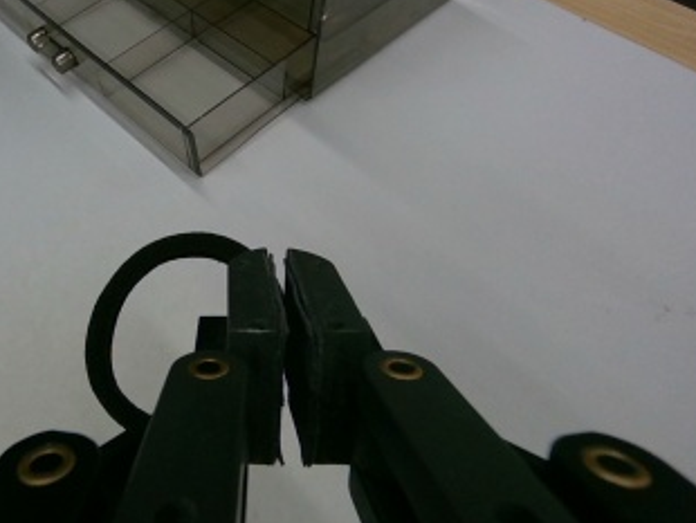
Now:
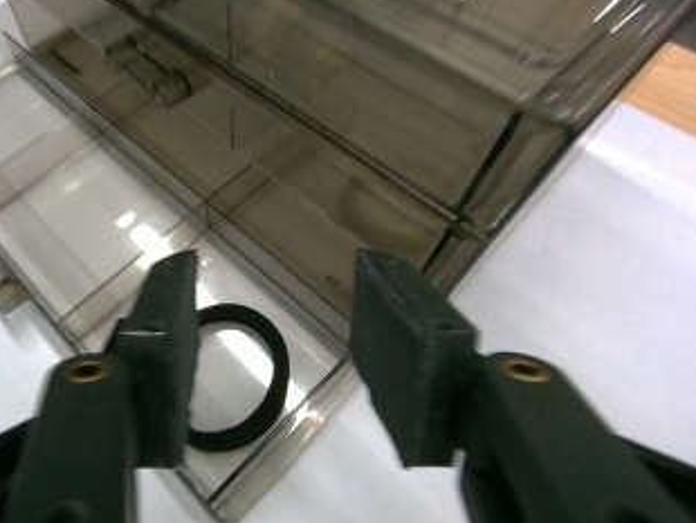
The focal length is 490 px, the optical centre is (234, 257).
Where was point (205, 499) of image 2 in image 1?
[185, 155]
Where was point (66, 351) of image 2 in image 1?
[100, 101]
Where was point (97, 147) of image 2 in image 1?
out of view
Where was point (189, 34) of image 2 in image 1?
out of view
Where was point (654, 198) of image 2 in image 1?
[493, 26]
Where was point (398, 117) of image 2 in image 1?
out of view
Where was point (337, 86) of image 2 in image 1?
out of view
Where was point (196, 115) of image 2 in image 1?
out of view
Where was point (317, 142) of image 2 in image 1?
out of view
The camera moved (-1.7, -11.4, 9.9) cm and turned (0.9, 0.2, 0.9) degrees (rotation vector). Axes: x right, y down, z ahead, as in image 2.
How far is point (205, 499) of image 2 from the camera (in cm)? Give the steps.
Same point in image 1: (185, 155)
Lens distortion: small
Without the rotation = (185, 155) rotated by (-0.9, -0.2, -0.9) degrees = (182, 164)
Parallax in y = 164 − 499 = -335 px
Pixels from centre = 164 − 257 = -93 px
Depth = (focal length × move down − pixels from centre × move ahead) / parallax = (490 × (-11.4) − (-93) × 9.9) / (-335) = (-5586 − (-920.7)) / (-335) = -4665.3 / (-335) = 13.9 cm
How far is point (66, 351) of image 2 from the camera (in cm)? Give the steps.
Same point in image 1: (100, 101)
Lens distortion: small
Without the rotation = (100, 101) rotated by (-0.9, -0.2, -0.9) degrees = (96, 111)
Parallax in y = 111 − 351 = -240 px
Pixels from centre = 111 − 257 = -146 px
Depth = (focal length × move down − pixels from centre × move ahead) / parallax = (490 × (-11.4) − (-146) × 9.9) / (-240) = (-5586 − (-1445.4)) / (-240) = -4140.6 / (-240) = 17.3 cm
